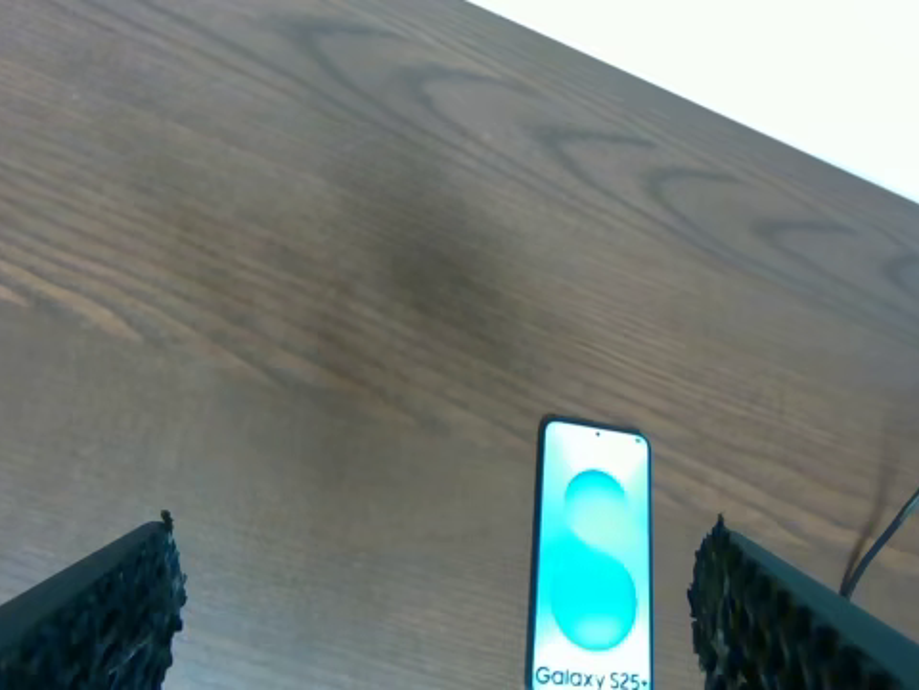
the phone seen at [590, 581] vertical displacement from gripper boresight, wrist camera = down by 20.9 centimetres
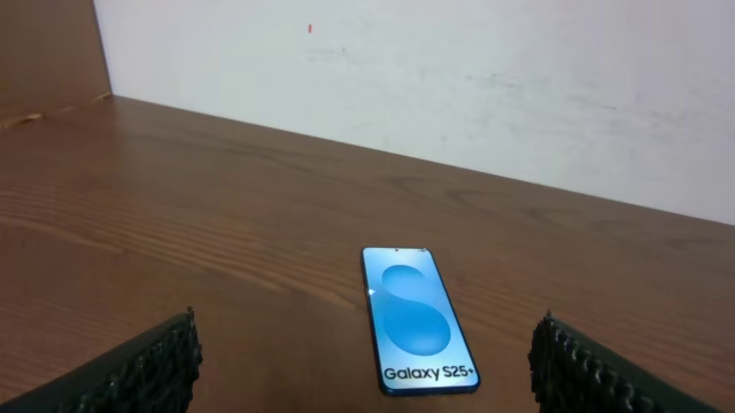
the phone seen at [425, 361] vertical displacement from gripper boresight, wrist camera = down by 15.2 centimetres
